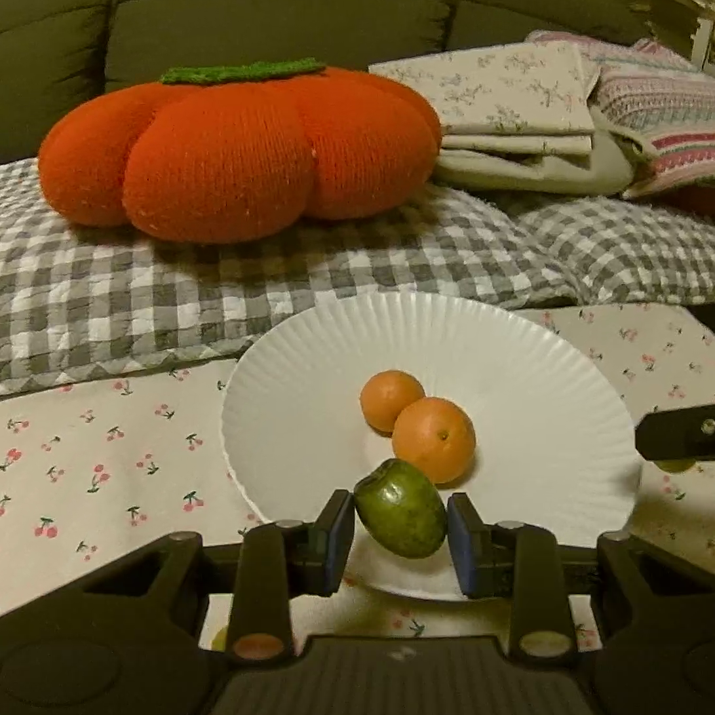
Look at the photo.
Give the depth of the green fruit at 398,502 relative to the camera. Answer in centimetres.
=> 14.1 centimetres
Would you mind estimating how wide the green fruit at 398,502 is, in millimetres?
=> 31 millimetres
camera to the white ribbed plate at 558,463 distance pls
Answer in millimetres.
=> 247 millimetres
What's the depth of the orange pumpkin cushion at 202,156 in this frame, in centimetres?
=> 25.4 centimetres
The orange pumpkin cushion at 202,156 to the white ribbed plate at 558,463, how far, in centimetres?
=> 27.1 centimetres
